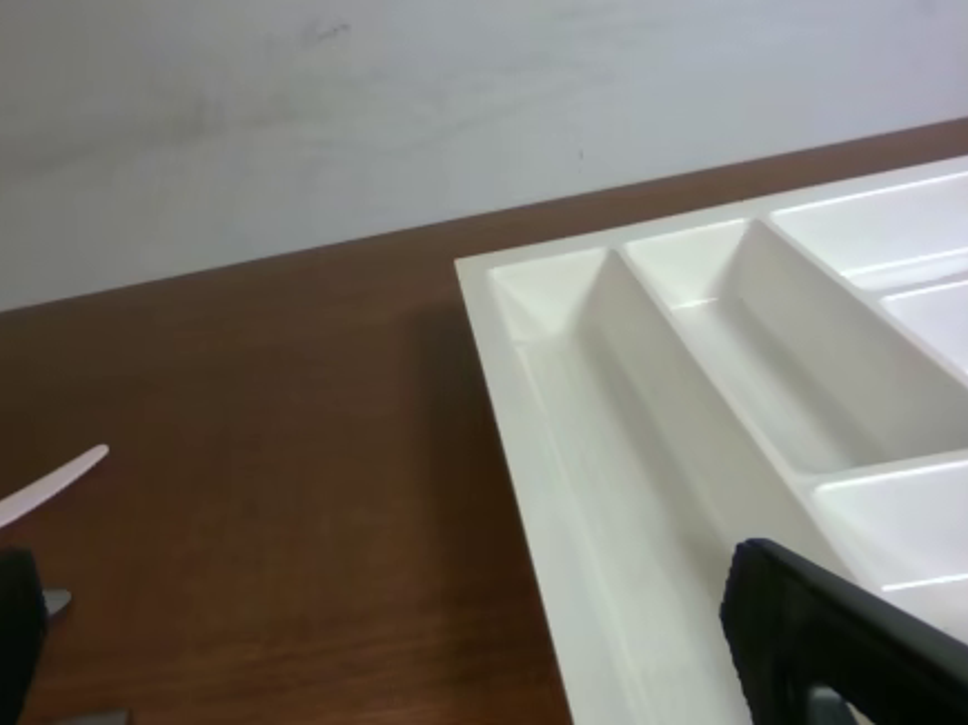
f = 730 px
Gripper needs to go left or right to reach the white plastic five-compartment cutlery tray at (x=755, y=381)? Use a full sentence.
To grasp the white plastic five-compartment cutlery tray at (x=755, y=381), the jaws have to slide right.
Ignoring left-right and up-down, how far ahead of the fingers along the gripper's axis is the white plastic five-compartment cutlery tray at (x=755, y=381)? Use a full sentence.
The axial distance from the jaws to the white plastic five-compartment cutlery tray at (x=755, y=381) is 24 cm.
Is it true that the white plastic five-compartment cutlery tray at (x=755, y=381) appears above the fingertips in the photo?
Yes.
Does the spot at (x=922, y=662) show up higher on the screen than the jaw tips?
No.
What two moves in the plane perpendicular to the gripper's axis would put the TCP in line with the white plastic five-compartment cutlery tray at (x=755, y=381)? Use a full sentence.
The gripper should go 18 cm to the right and 11 cm down.
